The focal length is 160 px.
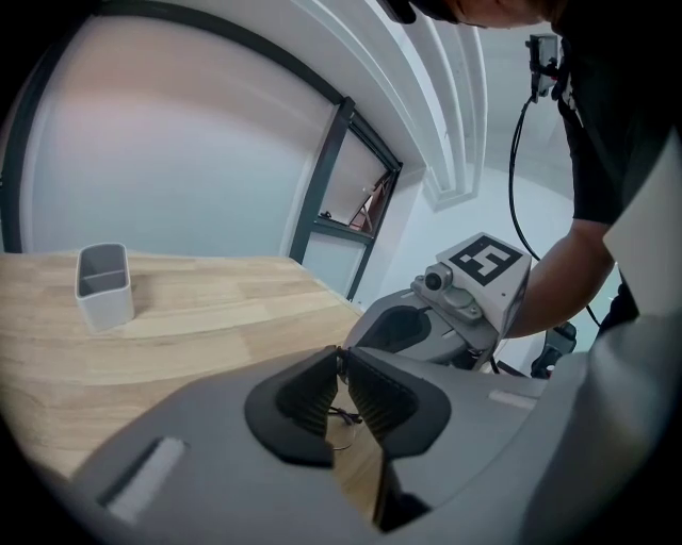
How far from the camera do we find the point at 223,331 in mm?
221

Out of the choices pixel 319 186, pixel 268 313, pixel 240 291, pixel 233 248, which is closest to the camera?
pixel 268 313

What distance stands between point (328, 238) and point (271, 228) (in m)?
0.507

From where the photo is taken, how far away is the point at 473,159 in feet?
4.306

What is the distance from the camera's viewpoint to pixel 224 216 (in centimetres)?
72.6

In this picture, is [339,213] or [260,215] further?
[339,213]

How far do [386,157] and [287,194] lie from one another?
1078mm

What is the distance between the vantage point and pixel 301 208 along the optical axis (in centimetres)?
102.7

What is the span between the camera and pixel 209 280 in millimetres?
327

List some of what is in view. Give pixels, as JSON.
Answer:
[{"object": "grey box", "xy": [103, 286]}]

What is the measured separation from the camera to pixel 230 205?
72.7 centimetres

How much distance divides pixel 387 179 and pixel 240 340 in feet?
6.248

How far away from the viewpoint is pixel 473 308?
113 mm

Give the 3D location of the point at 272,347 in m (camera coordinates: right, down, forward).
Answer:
(-0.111, 0.127, 0.235)

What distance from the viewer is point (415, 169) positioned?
143.5 centimetres

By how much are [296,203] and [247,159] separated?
0.413 metres

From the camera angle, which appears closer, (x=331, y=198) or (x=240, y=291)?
(x=240, y=291)

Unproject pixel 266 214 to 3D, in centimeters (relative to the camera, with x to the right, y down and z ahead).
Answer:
(-44.7, -33.7, 89.8)
